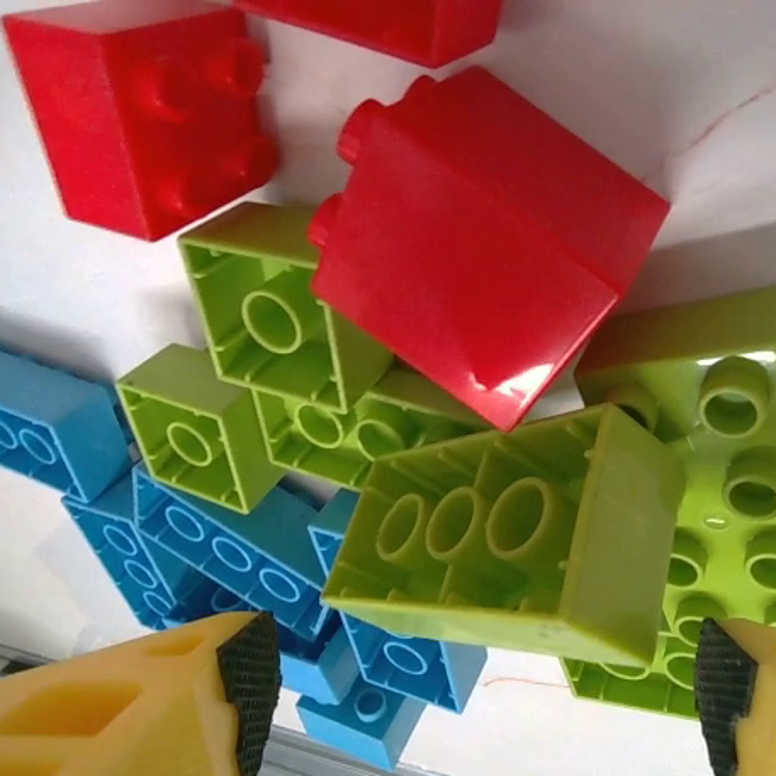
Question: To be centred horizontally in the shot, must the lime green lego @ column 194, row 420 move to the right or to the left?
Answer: Right.

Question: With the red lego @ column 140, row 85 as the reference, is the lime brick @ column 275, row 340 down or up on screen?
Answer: Down.

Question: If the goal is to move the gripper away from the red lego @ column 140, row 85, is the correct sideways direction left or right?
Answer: Right.

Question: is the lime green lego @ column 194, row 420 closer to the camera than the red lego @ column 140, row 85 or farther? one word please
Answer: Farther.

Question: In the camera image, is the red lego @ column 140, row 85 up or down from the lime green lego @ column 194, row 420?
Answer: Up.

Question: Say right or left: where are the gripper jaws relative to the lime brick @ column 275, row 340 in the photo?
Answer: Right.

